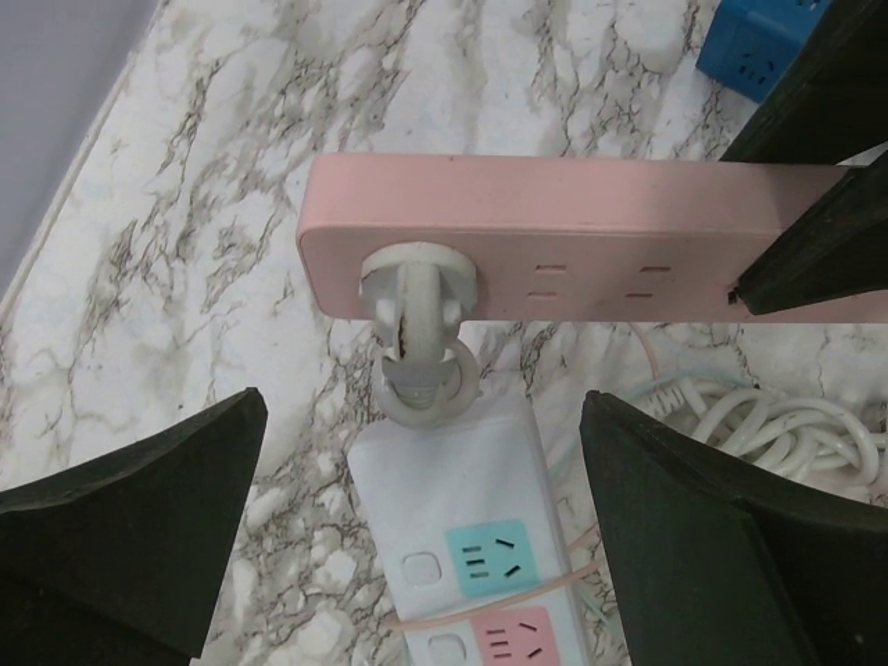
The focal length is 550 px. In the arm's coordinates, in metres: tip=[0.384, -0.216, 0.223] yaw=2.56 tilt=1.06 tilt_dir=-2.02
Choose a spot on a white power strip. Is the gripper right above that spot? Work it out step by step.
White power strip: pixel (454, 493)
Where the gripper would land: (426, 408)
Offset right in the picture ≈ -0.009 m (as if seen from straight overhead; perspective puts the point's pixel right of the landing spot)
Offset up in the picture ≈ -0.030 m
Picture right, in the arm's axes = (cos(yaw), sin(yaw)) = (cos(2.56), sin(2.56)) = (-0.836, 0.549)
Picture up, in the arm's axes = (-sin(yaw), cos(yaw)) = (-0.549, -0.836)
Move = offset right × picture right + offset up × picture up = -0.009 × (-0.836, 0.549) + (-0.030) × (-0.549, -0.836) = (0.024, 0.020) m
New position = tip + move = (0.384, -0.216) + (0.024, 0.020) = (0.408, -0.196) m
Distance to move = √(0.024² + 0.020²) = 0.031 m
Lined up (within 0.02 m)? 0.031 ≥ 0.02, so no
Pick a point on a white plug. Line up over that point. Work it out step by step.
White plug: pixel (418, 285)
Where the gripper would land: (426, 408)
Offset right in the picture ≈ 0.006 m
Offset up in the picture ≈ 0.028 m
Picture right, in the arm's axes = (cos(yaw), sin(yaw)) = (cos(2.56), sin(2.56)) = (-0.836, 0.549)
Picture up, in the arm's axes = (-sin(yaw), cos(yaw)) = (-0.549, -0.836)
Move = offset right × picture right + offset up × picture up = 0.006 × (-0.836, 0.549) + 0.028 × (-0.549, -0.836) = (-0.020, -0.020) m
New position = tip + move = (0.384, -0.216) + (-0.020, -0.020) = (0.364, -0.236) m
Distance to move = √((-0.020)² + (-0.020)²) = 0.028 m
Lined up to begin with (within 0.02 m)? 0.028 ≥ 0.02, so no
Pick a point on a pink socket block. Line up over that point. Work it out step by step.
Pink socket block: pixel (516, 637)
Where the gripper would land: (426, 408)
Offset right in the picture ≈ 0.011 m
Offset up in the picture ≈ -0.093 m
Picture right, in the arm's axes = (cos(yaw), sin(yaw)) = (cos(2.56), sin(2.56)) = (-0.836, 0.549)
Picture up, in the arm's axes = (-sin(yaw), cos(yaw)) = (-0.549, -0.836)
Move = offset right × picture right + offset up × picture up = 0.011 × (-0.836, 0.549) + (-0.093) × (-0.549, -0.836) = (0.042, 0.084) m
New position = tip + move = (0.384, -0.216) + (0.042, 0.084) = (0.426, -0.132) m
Distance to move = √(0.042² + 0.084²) = 0.094 m
Lined up to begin with (within 0.02 m)? 0.094 ≥ 0.02, so no
